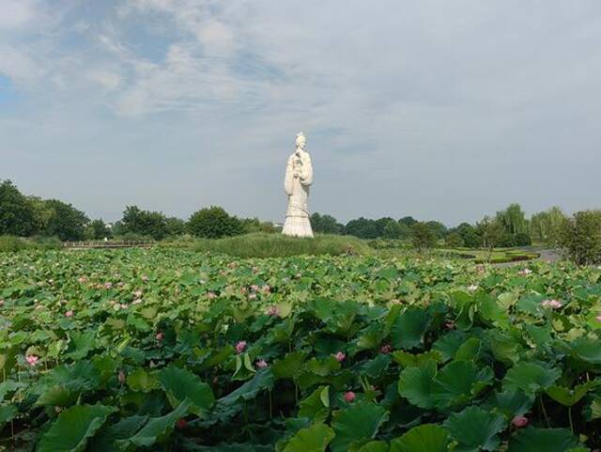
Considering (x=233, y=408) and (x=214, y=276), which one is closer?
(x=233, y=408)

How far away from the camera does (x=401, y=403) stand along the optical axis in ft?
5.49

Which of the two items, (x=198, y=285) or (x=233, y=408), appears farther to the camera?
(x=198, y=285)

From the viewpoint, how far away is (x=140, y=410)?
1.74m

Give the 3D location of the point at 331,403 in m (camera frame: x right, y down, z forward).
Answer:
(0.10, 0.56, 1.72)

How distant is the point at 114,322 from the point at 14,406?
1210mm

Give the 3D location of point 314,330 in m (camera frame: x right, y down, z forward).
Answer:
(0.06, 0.48, 2.54)

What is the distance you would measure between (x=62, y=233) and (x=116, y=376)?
65.8m

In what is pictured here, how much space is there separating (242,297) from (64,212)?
226 ft

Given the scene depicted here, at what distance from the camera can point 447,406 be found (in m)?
1.47

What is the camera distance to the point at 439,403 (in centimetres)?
151

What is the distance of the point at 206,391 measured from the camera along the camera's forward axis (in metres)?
1.70

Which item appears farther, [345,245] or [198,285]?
[345,245]

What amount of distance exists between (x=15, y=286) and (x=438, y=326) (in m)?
5.63

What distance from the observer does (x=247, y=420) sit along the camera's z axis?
1.89 metres

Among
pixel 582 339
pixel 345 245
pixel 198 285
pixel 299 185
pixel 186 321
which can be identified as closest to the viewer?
pixel 582 339

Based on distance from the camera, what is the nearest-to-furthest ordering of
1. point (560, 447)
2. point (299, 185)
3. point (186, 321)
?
point (560, 447)
point (186, 321)
point (299, 185)

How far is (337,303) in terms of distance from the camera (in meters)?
2.62

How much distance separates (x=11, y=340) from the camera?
9.60ft

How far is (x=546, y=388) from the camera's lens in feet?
4.61

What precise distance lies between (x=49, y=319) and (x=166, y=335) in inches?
71.4

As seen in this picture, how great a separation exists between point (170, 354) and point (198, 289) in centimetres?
246

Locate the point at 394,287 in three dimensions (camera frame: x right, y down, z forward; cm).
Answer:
(79, 51, 459)
